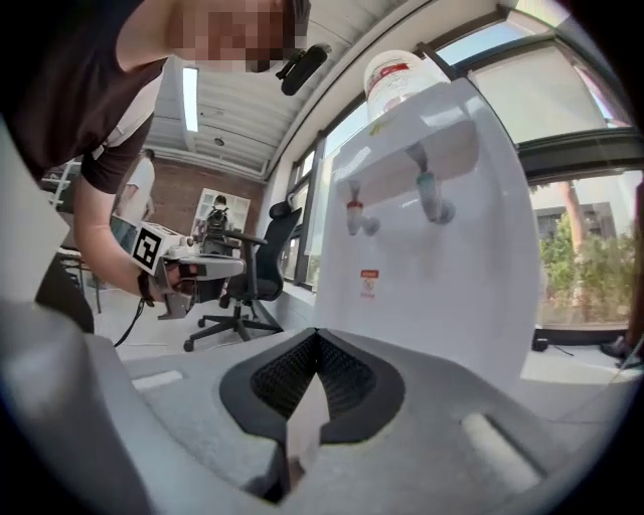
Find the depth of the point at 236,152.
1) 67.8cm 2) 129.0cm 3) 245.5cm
3)
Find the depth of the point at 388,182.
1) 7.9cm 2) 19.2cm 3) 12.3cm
2)
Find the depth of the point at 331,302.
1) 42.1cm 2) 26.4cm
2)
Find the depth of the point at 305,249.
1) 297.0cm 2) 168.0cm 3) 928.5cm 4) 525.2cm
2)
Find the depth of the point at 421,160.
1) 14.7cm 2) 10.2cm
1)
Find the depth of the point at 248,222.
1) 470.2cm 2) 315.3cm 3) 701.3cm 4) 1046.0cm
2)
